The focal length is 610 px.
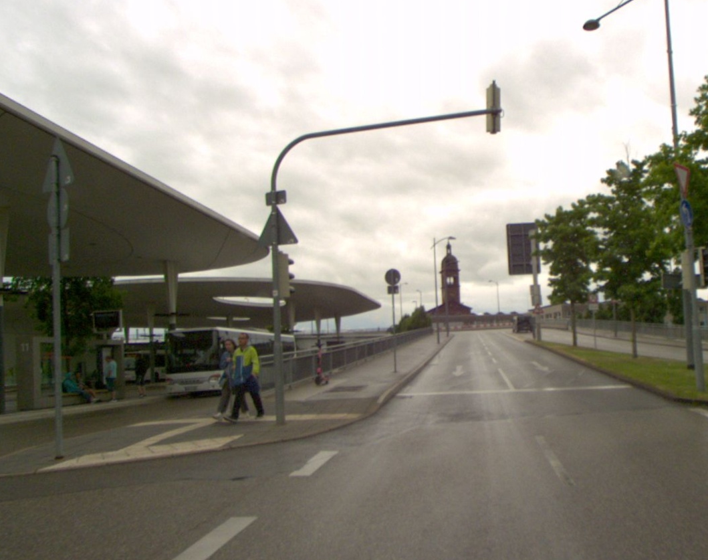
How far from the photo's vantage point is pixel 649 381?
1463cm

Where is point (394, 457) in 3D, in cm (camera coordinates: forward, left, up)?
(826, -62, -247)

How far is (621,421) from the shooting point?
983 centimetres

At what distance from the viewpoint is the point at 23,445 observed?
13.0 meters

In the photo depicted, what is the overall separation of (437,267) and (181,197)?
28.7 meters

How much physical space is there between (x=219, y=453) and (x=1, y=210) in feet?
53.1

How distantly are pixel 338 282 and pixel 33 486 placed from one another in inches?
1744

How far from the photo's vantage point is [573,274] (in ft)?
102

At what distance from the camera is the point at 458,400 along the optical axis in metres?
13.8

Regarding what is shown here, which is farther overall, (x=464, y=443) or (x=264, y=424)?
(x=264, y=424)

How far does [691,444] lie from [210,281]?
1618 inches

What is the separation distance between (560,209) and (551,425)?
2455 cm

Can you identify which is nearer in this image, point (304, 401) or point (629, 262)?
point (304, 401)

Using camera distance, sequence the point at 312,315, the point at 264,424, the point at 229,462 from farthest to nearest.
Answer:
the point at 312,315, the point at 264,424, the point at 229,462

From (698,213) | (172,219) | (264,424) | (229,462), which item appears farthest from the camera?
(172,219)

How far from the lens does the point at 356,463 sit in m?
8.00

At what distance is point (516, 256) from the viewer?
42762mm

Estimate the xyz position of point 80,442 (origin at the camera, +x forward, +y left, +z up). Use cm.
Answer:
(1125, 459, -287)

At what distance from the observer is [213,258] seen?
3263 centimetres

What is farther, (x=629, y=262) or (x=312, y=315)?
(x=312, y=315)

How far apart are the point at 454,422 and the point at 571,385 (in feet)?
20.7

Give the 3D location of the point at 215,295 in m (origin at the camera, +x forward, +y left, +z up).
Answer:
(49.75, 10.11, -1.37)

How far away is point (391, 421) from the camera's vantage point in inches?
459
